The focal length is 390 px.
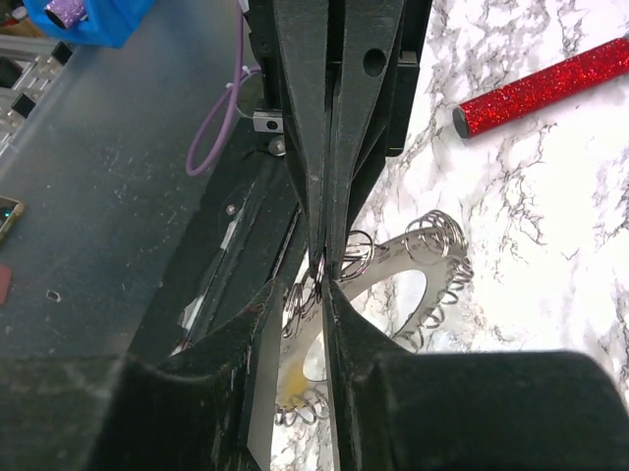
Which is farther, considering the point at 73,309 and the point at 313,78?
the point at 73,309

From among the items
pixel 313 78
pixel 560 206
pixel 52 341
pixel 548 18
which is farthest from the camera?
pixel 548 18

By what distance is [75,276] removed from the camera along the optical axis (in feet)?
1.557

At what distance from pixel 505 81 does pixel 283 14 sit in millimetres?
413

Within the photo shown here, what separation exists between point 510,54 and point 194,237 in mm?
446

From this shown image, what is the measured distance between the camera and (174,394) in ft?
0.146

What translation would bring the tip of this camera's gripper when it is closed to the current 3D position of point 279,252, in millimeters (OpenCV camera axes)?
(-36, -3, 284)

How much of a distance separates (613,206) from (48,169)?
28.21 inches

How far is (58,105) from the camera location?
62.0 cm

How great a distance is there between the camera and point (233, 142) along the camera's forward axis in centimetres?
50.5

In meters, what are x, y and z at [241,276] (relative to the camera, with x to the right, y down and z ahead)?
(-0.084, 0.043, 0.430)

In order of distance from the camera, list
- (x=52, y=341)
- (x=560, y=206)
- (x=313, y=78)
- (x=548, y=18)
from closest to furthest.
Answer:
(x=313, y=78) → (x=560, y=206) → (x=52, y=341) → (x=548, y=18)

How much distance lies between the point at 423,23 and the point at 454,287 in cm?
26.7

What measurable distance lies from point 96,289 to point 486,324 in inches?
17.06

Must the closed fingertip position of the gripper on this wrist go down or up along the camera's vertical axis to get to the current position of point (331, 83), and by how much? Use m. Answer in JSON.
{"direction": "up", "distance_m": 0.078}

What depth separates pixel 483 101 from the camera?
409 mm

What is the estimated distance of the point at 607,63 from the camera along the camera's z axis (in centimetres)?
39.8

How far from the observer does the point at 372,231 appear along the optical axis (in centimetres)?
41.5

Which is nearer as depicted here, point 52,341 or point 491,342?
point 491,342

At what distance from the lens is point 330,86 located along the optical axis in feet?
0.478

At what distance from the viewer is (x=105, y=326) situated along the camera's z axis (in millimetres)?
437

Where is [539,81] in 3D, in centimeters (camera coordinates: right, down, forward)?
(23.6, -16.6, 40.6)

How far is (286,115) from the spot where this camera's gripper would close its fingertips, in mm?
79

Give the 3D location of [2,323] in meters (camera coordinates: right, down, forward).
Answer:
(-0.387, 0.106, 0.469)

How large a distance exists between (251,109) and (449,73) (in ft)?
0.856

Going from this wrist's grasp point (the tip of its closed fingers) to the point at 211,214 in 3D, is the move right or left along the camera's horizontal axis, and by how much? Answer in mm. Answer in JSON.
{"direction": "left", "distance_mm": 121}

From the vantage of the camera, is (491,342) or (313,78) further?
(491,342)
